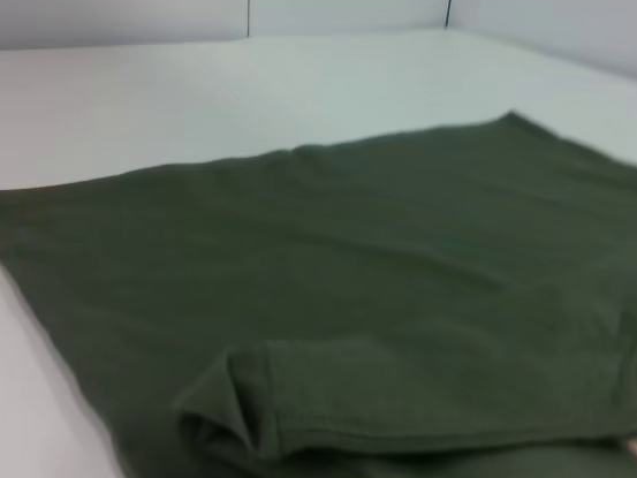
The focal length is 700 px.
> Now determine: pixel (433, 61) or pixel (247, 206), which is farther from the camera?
Pixel (433, 61).
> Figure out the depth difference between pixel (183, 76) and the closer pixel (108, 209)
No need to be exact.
About 0.32 m.
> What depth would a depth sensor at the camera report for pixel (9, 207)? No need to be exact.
About 0.45 m.
